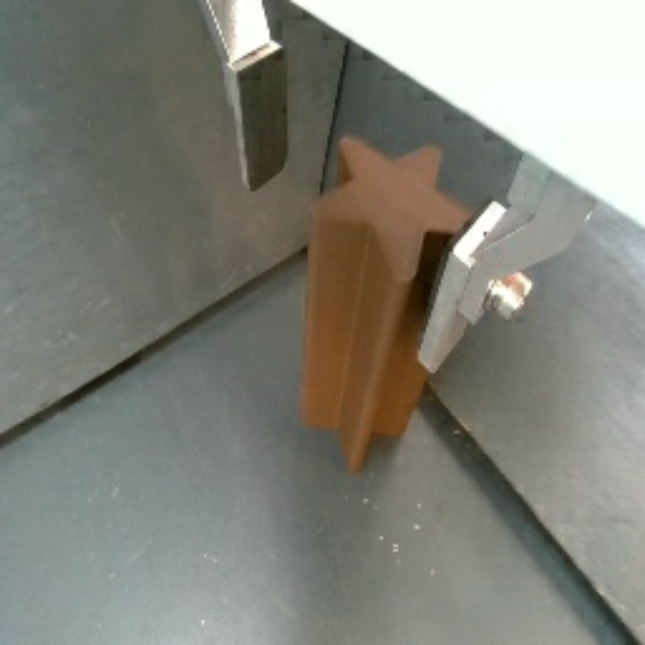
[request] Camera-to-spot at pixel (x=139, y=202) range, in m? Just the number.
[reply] 0.197
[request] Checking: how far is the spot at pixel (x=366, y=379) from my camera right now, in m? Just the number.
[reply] 0.145
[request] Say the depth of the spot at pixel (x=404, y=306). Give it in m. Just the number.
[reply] 0.123
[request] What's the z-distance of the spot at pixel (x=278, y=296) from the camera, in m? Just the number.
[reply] 0.237
